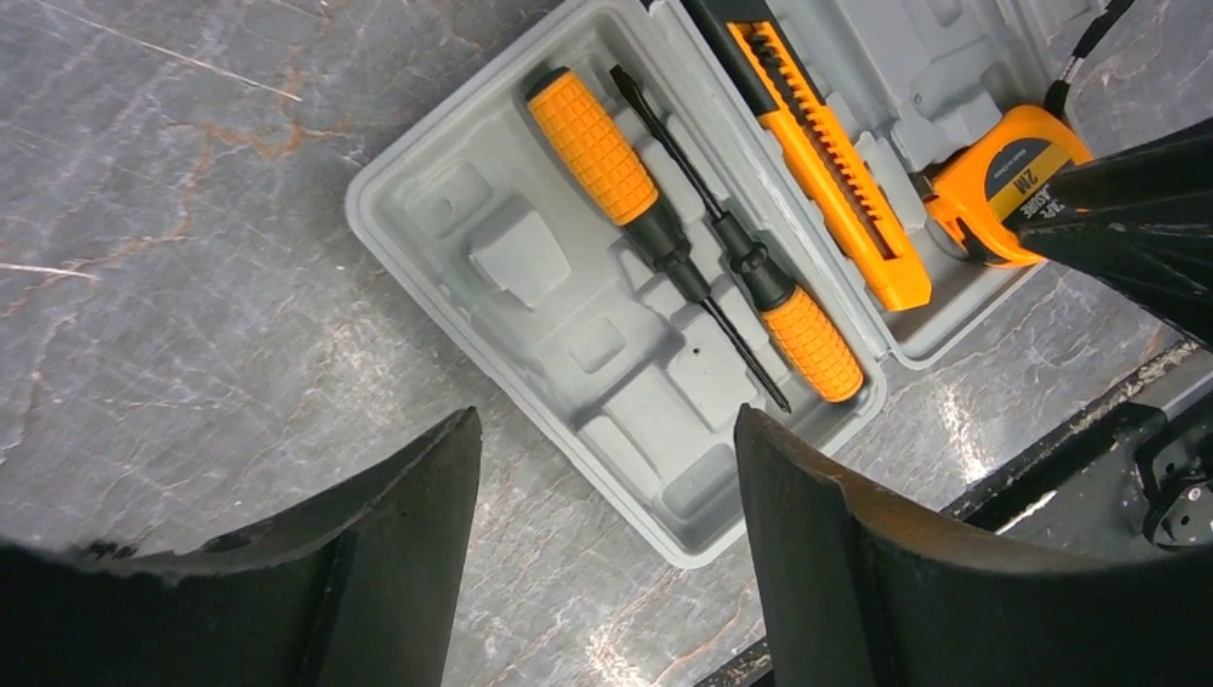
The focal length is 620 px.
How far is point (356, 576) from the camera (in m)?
0.08
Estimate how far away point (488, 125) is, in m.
0.21
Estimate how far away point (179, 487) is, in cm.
22.4
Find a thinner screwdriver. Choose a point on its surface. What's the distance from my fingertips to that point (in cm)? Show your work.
Where the fingertips would meet: at (608, 422), depth ~ 14.9 cm
Thinner screwdriver: at (578, 128), depth ~ 20.7 cm
Ahead = object depth - fingertip depth = 20.7 - 14.9 = 5.8 cm
Right of the fingertips ~ -1.1 cm
Down from the fingertips ~ -9.1 cm
Total distance = sqrt(ahead**2 + right**2 + down**2) = sqrt(5.8**2 + (-1.1)**2 + (-9.1)**2) = 10.8 cm
